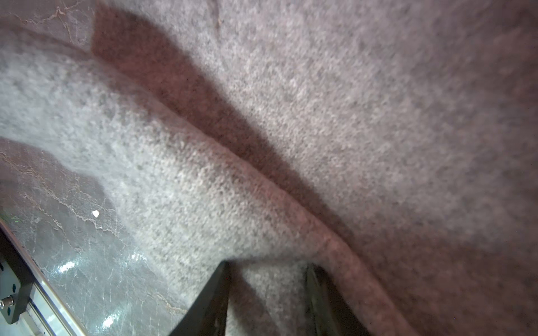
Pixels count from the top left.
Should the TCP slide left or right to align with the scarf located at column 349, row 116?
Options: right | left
right
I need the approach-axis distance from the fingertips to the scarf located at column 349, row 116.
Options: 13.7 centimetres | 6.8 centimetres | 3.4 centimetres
3.4 centimetres
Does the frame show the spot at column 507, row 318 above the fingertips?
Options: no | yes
no
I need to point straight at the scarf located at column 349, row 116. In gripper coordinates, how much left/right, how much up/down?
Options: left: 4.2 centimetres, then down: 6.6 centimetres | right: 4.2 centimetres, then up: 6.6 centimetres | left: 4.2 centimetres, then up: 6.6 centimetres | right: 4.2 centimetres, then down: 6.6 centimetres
right: 4.2 centimetres, then up: 6.6 centimetres
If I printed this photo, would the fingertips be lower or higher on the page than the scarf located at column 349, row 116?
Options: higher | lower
lower
